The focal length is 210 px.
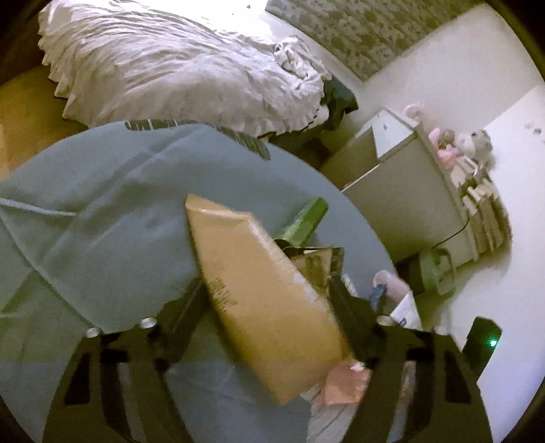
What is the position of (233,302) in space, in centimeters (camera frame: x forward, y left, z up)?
(10.5, 1.8, -3.9)

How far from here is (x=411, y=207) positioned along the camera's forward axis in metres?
0.581

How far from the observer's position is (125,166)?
11.3 centimetres

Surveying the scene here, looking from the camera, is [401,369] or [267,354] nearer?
[401,369]

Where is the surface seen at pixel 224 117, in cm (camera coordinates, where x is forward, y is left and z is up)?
(34.9, 8.0, 20.6)

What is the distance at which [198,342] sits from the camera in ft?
0.339

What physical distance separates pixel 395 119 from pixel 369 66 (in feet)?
3.003

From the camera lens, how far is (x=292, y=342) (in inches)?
3.62

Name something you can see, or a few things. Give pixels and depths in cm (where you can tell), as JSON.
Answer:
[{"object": "white cabinet", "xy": [402, 201], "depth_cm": 59.2}, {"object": "green appliance", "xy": [435, 272], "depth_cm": 50.6}, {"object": "pink wrapper", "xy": [344, 381]}, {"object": "grey-blue cloth", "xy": [102, 211], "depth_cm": 9.4}, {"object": "white ruffled cover", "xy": [177, 64], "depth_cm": 29.9}, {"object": "brown cardboard box", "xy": [262, 300], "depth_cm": 10.3}]

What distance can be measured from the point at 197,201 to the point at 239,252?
5.1 centimetres

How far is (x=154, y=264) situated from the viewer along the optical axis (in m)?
0.107

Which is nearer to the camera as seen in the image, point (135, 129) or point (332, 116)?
point (135, 129)

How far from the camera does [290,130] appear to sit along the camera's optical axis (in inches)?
25.95

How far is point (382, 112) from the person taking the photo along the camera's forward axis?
3.832 ft

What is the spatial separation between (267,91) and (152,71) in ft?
1.047

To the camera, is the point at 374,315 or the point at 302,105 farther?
the point at 302,105

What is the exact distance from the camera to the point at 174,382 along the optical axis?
3.26 inches

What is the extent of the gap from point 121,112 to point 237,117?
22.6 cm
